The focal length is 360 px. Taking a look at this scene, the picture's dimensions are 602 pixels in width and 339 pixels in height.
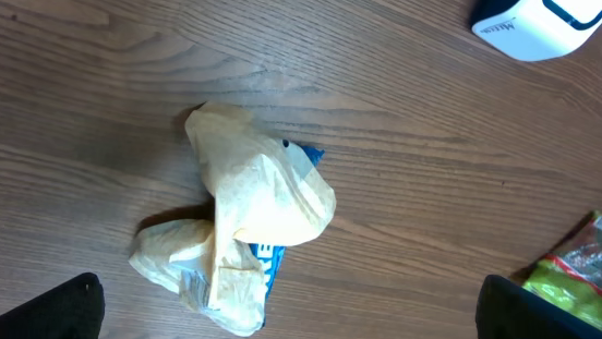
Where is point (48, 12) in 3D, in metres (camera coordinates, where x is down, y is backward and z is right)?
(-0.119, -0.257, -0.191)

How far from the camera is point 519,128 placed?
424 millimetres

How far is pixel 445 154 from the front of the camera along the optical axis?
402 millimetres

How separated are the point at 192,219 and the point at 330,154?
0.148 metres

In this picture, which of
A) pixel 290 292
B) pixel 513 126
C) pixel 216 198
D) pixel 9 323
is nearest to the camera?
pixel 9 323

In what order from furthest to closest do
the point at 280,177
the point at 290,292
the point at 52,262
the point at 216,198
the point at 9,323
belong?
the point at 290,292
the point at 52,262
the point at 280,177
the point at 216,198
the point at 9,323

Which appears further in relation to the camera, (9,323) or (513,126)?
(513,126)

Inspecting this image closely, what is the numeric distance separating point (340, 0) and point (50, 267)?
0.355m

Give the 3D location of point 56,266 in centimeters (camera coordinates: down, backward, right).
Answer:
(8.7, -30.6, -22.0)

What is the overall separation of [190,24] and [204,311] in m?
0.237

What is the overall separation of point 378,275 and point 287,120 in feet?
0.707

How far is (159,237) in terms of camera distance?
0.296 meters

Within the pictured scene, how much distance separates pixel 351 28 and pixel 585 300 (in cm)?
46.3

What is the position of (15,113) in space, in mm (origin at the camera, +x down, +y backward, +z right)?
(-44, -267, -225)

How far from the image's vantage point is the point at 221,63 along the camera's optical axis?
0.305 meters

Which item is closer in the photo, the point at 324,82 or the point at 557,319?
the point at 557,319

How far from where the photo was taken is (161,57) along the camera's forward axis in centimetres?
28.9

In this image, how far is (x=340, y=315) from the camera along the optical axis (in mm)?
417

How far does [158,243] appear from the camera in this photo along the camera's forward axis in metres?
0.293

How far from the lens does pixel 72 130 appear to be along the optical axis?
0.926 feet

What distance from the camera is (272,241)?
0.297m

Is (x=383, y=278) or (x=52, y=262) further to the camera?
(x=383, y=278)

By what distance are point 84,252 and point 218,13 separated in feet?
0.796
